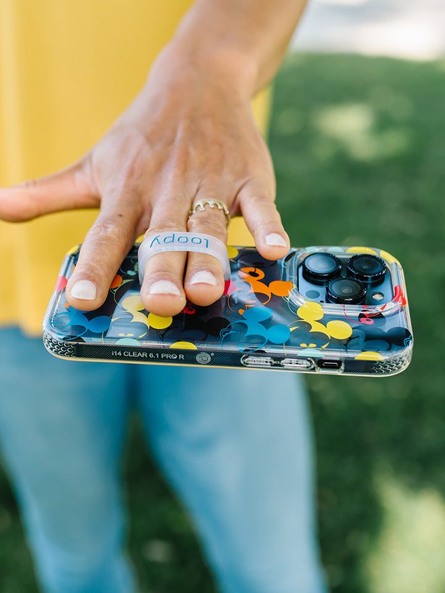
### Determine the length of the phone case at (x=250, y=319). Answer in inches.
5.8 in.

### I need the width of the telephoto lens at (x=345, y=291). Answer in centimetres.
1.6 cm.

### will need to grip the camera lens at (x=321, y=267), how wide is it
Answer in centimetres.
1.7 cm.

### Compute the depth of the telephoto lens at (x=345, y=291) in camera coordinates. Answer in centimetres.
37.3 cm.

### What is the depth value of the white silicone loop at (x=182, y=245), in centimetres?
35.1 cm.

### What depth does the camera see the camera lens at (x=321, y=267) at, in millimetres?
383 mm.

